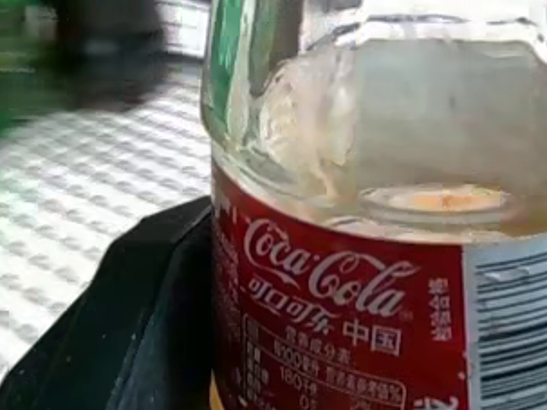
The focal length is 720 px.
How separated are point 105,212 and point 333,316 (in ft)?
0.761

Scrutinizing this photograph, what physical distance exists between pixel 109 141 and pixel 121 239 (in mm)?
264

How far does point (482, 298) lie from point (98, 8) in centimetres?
29.7

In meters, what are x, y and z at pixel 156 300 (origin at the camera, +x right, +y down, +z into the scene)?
(-0.011, 0.009, 0.073)

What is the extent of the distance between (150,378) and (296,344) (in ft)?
0.047

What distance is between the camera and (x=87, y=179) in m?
0.307

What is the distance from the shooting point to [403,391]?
0.209ft

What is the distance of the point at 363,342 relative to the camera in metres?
0.063

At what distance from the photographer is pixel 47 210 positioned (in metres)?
0.287

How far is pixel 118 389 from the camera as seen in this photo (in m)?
0.064

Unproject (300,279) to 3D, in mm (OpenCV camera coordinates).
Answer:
(3, 7, 65)

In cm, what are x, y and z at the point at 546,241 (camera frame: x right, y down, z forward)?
(2.3, 0.3, 5.9)

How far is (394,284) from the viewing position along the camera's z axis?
0.061 meters

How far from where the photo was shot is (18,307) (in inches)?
9.36

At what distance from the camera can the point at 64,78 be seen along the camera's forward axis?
0.348m

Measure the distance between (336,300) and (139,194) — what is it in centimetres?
24.1

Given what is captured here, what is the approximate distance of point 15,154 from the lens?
326mm
